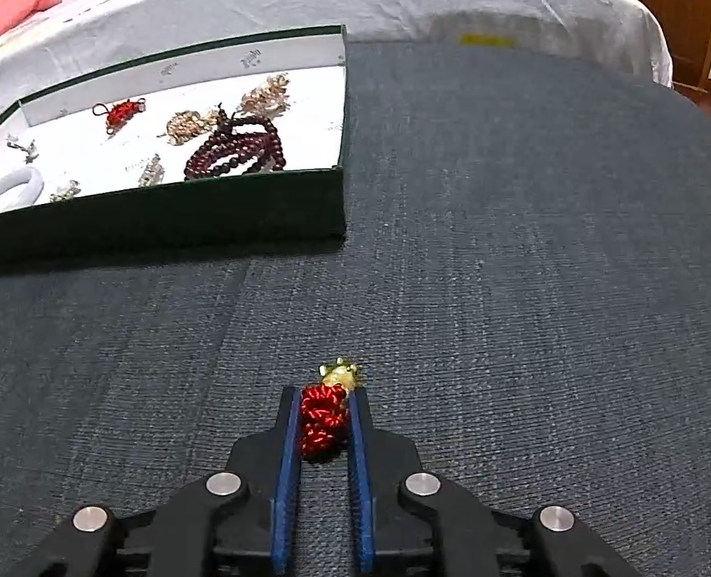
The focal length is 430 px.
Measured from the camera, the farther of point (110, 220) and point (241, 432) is point (110, 220).
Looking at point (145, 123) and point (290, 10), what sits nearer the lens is point (145, 123).
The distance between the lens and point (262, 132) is 23.5cm.
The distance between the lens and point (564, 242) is 17.8cm.
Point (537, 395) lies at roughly 13.1cm from the camera.
